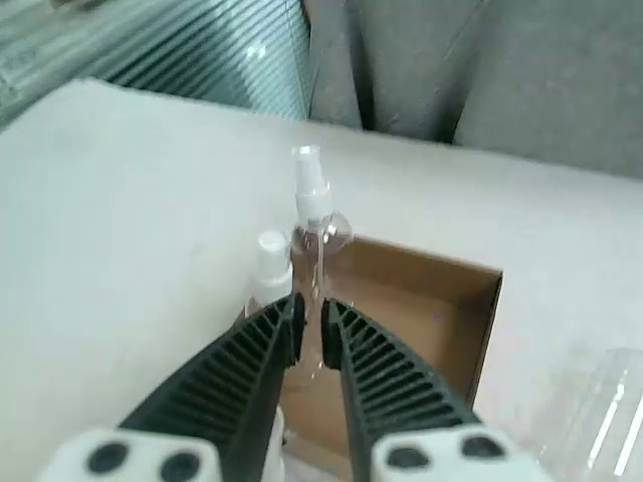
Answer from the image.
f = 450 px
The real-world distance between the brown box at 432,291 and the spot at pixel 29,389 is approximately 31.3 centimeters.
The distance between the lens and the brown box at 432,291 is 34.2 centimeters.
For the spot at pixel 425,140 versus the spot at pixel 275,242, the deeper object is the spot at pixel 425,140.
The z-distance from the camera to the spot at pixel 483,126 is 42.7 centimeters.
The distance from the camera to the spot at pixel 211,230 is 43.1 centimeters.
